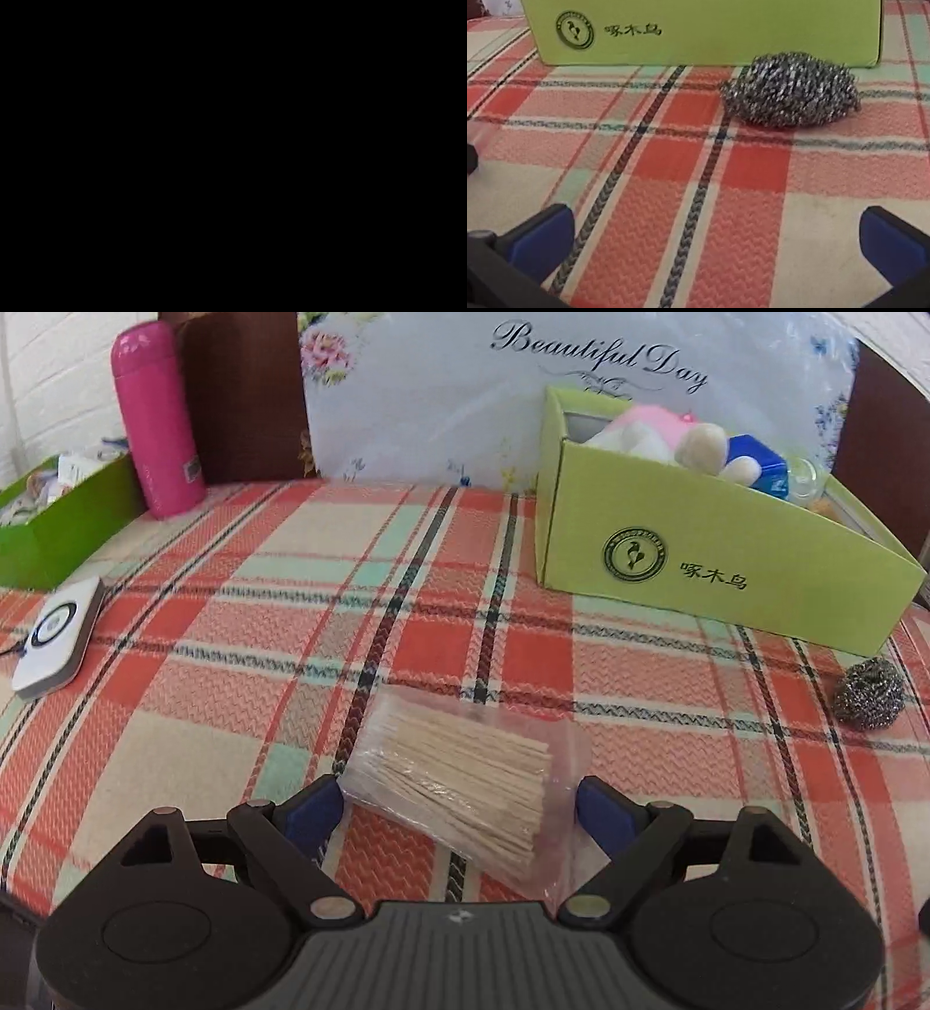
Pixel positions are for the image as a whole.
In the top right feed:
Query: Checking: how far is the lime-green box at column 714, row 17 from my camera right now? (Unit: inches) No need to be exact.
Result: 12 inches.
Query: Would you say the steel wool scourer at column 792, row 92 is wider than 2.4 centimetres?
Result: Yep.
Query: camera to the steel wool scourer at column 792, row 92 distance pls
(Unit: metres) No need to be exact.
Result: 0.24 metres.
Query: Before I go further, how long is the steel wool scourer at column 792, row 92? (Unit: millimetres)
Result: 79 millimetres.
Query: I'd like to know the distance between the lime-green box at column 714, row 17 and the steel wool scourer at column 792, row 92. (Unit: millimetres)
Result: 95 millimetres.
